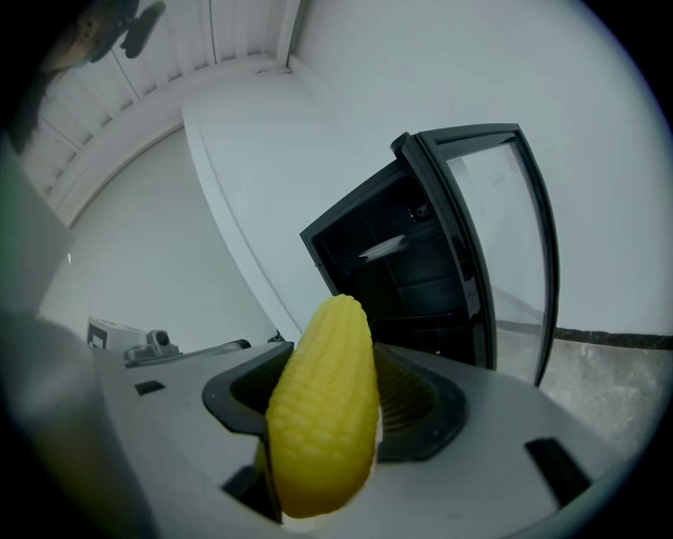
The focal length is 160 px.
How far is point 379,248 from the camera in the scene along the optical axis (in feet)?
1.699

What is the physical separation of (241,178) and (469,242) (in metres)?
1.053

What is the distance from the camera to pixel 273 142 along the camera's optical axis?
82.4 cm

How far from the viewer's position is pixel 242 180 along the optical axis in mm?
767

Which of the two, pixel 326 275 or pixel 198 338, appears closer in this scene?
pixel 326 275

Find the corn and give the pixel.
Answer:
(324, 405)

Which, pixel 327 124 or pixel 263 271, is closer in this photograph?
pixel 263 271

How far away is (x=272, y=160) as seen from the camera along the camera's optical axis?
0.821 metres

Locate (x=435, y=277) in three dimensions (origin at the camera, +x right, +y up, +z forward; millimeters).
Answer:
(386, -39, 560)

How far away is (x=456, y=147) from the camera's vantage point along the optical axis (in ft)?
0.584

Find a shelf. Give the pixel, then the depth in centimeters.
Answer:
(384, 247), 50.3 centimeters

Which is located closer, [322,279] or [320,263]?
[320,263]

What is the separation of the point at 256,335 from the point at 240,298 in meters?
0.274

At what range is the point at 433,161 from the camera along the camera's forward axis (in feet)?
0.541

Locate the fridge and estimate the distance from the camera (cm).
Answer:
(410, 274), 63.0 cm

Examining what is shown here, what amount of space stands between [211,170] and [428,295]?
4.345 feet

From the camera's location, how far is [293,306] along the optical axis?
839 mm

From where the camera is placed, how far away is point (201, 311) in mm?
865

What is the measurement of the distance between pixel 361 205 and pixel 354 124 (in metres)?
0.980

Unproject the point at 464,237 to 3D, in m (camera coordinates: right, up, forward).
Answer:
(0.176, 0.041, 0.184)
